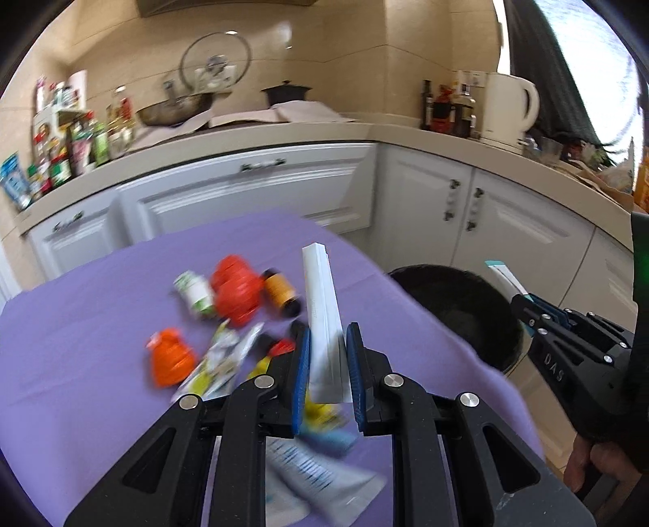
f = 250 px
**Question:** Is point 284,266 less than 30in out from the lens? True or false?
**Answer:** true

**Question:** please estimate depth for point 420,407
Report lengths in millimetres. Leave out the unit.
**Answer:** 63

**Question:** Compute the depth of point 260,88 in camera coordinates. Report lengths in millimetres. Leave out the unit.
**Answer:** 915

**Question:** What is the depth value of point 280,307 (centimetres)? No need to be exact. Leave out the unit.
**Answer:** 23

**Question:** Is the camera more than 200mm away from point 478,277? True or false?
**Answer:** true

